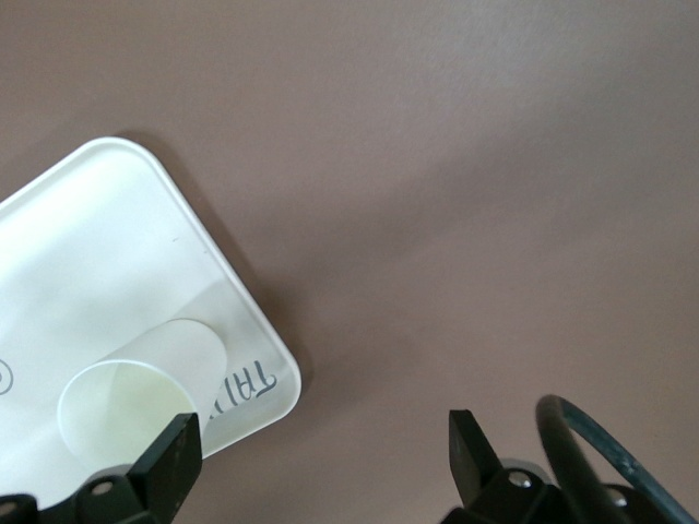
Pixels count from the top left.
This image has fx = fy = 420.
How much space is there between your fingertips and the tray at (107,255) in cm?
20.6
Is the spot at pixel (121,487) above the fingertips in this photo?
no
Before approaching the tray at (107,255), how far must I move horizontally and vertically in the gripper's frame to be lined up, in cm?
left: 15.3, up: 5.1
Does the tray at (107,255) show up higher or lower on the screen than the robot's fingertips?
higher
